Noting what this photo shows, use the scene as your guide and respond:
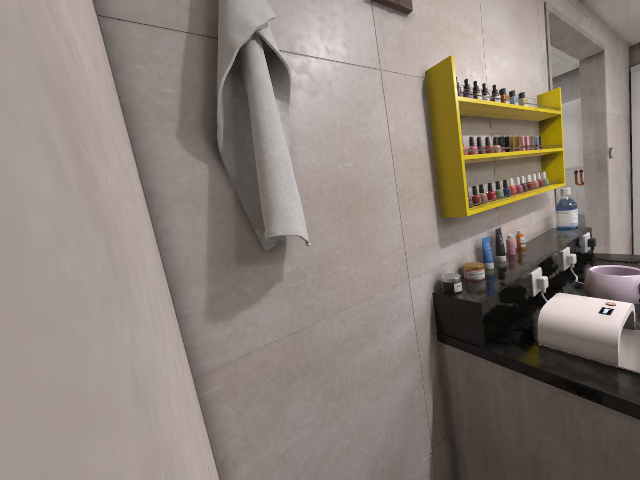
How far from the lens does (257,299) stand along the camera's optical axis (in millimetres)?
507

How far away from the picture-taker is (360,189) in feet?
2.120

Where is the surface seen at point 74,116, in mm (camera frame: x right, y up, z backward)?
(-83, 42, -84)

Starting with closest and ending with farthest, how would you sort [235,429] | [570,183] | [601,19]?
[235,429], [601,19], [570,183]

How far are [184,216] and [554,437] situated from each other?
38.63 inches

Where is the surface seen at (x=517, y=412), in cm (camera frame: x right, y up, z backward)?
(53.1, -46.4, -66.6)

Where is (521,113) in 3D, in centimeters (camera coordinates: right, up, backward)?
(83.0, 52.1, -102.0)

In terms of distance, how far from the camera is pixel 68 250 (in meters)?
0.051

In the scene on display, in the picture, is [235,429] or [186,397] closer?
[186,397]

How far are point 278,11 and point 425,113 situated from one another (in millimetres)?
501

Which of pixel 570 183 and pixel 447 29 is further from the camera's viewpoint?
pixel 570 183

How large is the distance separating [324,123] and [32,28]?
0.572 m

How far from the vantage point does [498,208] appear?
3.433 ft

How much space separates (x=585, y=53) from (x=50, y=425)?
3.117 metres

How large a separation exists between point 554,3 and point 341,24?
161.8 centimetres

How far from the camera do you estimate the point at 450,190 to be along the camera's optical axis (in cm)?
78.6

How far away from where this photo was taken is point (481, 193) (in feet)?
3.002

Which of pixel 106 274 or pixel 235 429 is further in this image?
pixel 235 429

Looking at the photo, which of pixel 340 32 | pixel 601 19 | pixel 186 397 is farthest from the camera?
pixel 601 19

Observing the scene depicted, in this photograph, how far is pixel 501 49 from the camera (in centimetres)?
103.8

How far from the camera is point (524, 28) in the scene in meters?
1.152

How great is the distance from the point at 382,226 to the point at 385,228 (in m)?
0.013

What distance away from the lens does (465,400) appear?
2.603 ft
